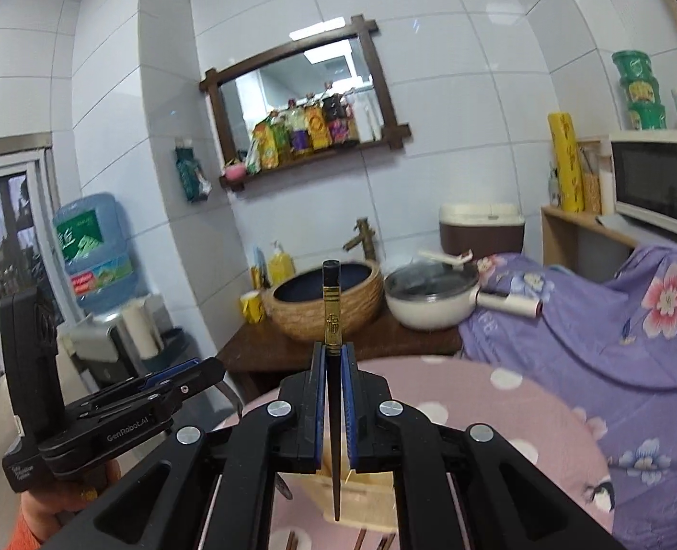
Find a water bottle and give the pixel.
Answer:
(92, 248)

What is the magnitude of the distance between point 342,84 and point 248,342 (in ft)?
3.398

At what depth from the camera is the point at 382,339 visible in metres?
0.806

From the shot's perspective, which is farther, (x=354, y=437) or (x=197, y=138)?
(x=197, y=138)

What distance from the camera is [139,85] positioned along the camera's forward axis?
671 millimetres

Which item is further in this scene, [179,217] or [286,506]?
[179,217]

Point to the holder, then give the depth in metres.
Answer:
(365, 497), 0.257 metres

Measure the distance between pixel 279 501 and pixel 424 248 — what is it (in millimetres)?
992

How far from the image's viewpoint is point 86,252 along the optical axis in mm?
667

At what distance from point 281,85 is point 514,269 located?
1082 mm

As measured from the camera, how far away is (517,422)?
401 mm

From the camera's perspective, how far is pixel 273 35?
912 millimetres

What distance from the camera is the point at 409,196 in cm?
107.2

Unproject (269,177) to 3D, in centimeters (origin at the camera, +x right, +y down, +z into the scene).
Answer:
(-27.9, -39.7, 113.1)

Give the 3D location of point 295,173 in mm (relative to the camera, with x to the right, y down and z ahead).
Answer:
(-167, -402, 1110)

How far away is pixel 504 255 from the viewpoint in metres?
0.825

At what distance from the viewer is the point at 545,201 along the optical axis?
0.967 m

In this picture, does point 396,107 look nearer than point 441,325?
No

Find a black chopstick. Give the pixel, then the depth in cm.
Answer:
(332,301), 11.4 cm

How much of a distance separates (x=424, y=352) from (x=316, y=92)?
3.302 feet
